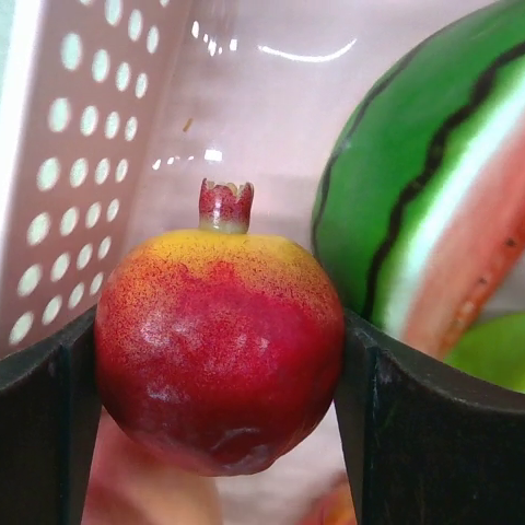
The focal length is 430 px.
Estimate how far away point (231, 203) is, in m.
0.118
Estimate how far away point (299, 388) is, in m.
0.103
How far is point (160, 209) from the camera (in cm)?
17.5
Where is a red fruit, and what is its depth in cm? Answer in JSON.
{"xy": [219, 328], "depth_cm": 9.9}
